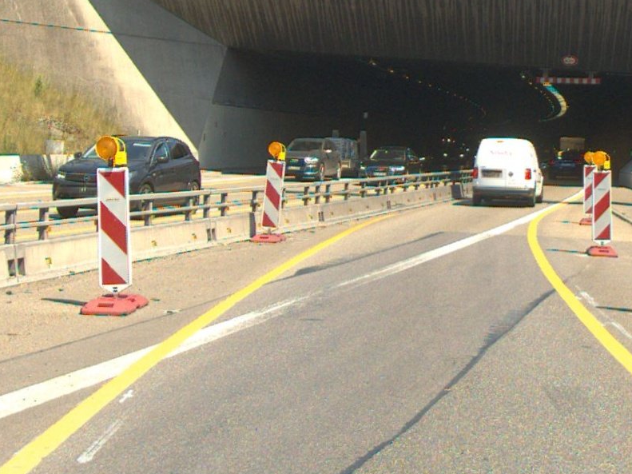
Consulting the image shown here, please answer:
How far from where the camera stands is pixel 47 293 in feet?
42.6

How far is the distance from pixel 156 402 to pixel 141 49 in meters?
53.0

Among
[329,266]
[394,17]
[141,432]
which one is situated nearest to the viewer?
[141,432]

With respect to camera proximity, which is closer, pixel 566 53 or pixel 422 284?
pixel 422 284

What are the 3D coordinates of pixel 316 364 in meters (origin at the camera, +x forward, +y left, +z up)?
(9.24, -0.01, -0.86)

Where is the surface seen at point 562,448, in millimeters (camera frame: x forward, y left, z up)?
(6779, -1287, -1051)

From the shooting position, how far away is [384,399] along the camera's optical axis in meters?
8.04

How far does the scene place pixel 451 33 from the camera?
5927 centimetres

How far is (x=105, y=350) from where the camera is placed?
958 centimetres

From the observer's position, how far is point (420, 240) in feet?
68.6

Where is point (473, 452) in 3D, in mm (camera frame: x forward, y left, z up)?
(6742, -817, -1055)

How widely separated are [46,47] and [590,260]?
42.1 metres

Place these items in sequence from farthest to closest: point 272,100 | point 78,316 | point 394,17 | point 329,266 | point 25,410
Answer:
1. point 272,100
2. point 394,17
3. point 329,266
4. point 78,316
5. point 25,410

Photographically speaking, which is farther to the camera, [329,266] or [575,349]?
[329,266]

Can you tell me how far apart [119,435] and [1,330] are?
3.97m

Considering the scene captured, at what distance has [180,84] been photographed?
60425 mm

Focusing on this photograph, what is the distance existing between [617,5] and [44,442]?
52.3 metres

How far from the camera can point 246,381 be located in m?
8.60

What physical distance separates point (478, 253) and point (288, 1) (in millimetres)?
42132

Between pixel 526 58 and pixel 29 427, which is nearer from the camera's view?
pixel 29 427

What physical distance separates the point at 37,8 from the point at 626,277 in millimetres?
45004

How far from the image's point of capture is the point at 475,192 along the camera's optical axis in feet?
115

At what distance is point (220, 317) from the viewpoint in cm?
1159
